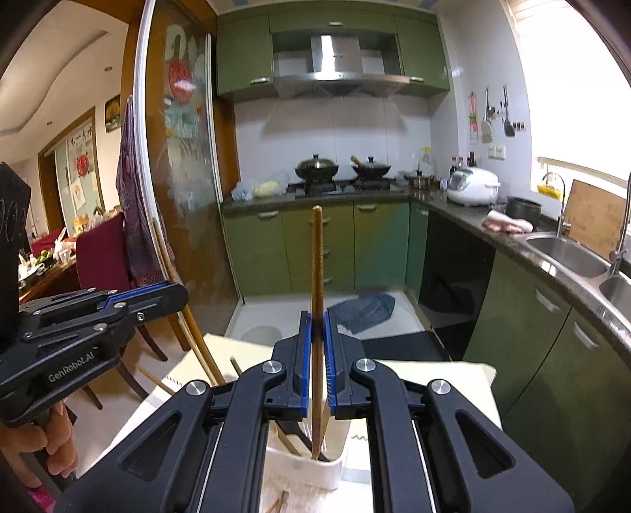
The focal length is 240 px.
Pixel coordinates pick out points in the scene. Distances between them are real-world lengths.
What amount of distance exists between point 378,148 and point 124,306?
7.059ft

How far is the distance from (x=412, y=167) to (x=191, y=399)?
7.475ft

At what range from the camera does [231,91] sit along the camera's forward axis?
133.6 cm

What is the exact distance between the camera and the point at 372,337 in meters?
1.477

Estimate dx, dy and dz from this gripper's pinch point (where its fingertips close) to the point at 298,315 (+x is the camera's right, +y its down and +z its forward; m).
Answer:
(-0.111, 0.359, 1.602)

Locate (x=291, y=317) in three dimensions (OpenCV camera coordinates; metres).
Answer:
(-0.157, 0.404, 1.716)

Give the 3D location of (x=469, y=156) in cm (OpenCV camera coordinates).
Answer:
(111.0, -74.0, 135.2)

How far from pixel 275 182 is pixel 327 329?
6.005ft

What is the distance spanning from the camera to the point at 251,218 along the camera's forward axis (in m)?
1.571

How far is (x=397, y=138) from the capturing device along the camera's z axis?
1.854 meters

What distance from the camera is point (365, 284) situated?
1.820 m

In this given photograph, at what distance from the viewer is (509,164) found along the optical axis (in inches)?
41.10

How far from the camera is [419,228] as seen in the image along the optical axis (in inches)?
56.71

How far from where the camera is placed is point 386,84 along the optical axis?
4.361 ft

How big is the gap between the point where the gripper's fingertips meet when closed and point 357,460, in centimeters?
26.6

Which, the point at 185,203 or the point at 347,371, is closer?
the point at 347,371

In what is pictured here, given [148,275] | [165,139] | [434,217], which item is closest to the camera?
[165,139]

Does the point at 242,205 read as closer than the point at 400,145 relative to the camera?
Yes

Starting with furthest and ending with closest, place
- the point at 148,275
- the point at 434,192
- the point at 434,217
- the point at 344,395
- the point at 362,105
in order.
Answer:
the point at 362,105
the point at 434,192
the point at 434,217
the point at 148,275
the point at 344,395

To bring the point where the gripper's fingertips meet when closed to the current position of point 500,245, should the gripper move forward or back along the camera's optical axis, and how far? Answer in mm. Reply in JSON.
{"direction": "forward", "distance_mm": 553}

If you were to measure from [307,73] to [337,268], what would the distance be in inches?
55.12

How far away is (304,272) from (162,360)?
3.932ft

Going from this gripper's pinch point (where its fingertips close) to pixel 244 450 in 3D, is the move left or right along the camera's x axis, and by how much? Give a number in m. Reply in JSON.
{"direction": "left", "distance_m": 0.019}

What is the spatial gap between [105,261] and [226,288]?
0.919m

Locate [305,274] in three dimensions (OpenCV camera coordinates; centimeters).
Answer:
(-6.1, 9.8, 176.9)

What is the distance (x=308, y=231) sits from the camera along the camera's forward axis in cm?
161.7

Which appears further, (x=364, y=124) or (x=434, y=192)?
(x=364, y=124)
